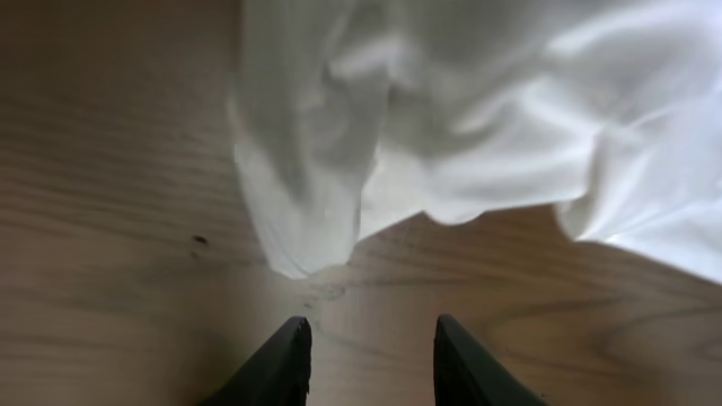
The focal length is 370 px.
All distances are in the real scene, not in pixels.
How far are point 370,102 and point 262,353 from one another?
0.093 metres

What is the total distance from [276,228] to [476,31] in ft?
0.357

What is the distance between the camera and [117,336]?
0.612 ft

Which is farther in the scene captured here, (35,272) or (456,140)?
(35,272)

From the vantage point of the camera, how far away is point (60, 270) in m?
0.160

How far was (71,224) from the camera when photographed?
0.148m

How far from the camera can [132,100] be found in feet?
0.410

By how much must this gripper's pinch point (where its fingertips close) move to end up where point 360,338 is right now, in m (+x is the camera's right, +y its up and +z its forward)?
(-0.001, -0.045, 0.118)

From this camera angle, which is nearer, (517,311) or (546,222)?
(546,222)

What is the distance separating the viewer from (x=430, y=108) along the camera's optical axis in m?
0.134

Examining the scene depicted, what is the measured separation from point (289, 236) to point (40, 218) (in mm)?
98

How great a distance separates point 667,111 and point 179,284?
218 millimetres

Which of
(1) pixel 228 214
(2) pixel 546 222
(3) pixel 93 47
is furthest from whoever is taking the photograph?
(2) pixel 546 222

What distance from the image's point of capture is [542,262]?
0.647 ft

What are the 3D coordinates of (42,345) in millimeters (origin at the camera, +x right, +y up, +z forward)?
(-162, -72, 183)

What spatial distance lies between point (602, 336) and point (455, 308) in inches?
4.71

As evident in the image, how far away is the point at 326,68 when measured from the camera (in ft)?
0.411

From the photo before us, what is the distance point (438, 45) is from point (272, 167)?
75mm

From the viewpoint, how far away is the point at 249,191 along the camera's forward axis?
14.9 cm

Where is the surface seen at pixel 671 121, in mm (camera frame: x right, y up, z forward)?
(118, 32, 139)

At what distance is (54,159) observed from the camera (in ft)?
0.435

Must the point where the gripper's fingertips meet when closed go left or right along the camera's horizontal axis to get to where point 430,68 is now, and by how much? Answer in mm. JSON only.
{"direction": "right", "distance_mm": 25}

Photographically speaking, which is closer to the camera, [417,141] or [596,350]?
[417,141]

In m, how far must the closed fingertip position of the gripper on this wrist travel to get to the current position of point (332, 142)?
0.071

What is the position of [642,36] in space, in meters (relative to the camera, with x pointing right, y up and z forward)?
(0.099, 0.059, 0.129)

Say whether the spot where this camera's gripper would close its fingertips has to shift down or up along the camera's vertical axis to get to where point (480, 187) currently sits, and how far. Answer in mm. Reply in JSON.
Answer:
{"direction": "up", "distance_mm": 40}

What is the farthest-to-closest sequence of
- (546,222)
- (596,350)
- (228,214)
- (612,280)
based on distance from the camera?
(596,350) > (612,280) > (546,222) > (228,214)
